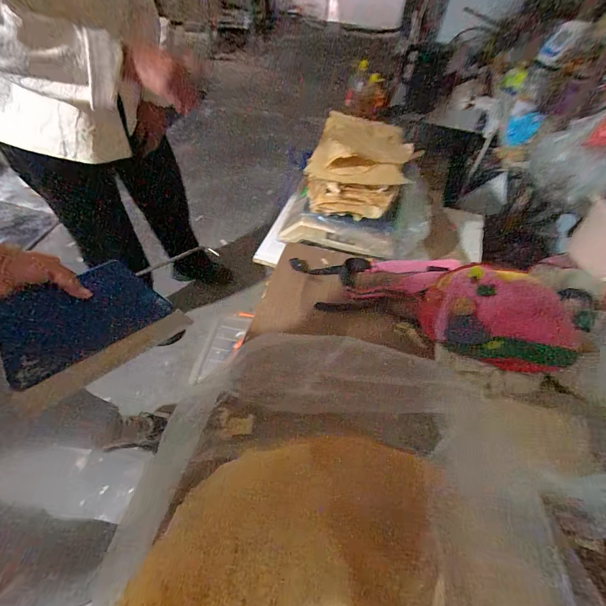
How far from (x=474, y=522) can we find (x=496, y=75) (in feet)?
5.734

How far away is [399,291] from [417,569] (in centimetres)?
49.1

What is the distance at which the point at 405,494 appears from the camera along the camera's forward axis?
1.684ft

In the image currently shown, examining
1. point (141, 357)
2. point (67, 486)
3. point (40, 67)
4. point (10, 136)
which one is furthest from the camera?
point (141, 357)

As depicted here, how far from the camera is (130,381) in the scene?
1.085 meters

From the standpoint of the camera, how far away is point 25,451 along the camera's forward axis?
0.919 metres

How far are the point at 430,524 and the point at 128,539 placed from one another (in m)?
0.573

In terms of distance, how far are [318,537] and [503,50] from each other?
1.782m

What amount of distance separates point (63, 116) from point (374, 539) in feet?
2.866

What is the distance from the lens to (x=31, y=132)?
0.614 m

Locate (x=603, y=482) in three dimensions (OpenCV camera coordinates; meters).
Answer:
(0.436, 0.260, 0.484)

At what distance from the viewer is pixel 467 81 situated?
157.5 centimetres

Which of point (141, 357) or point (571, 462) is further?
point (141, 357)

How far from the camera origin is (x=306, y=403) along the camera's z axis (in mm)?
596

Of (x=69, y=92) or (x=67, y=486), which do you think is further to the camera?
(x=67, y=486)

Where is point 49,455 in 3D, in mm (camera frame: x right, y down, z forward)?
(-712, 429, 937)

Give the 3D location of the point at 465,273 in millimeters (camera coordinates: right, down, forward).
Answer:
(334, -61, 687)

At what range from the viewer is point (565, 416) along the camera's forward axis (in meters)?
0.546

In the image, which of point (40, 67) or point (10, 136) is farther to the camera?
point (10, 136)

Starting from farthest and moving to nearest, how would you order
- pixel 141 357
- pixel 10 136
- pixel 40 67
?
pixel 141 357 > pixel 10 136 > pixel 40 67

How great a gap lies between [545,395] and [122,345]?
46.78 inches

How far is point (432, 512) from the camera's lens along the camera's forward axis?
49.3cm

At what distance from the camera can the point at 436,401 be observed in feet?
1.820
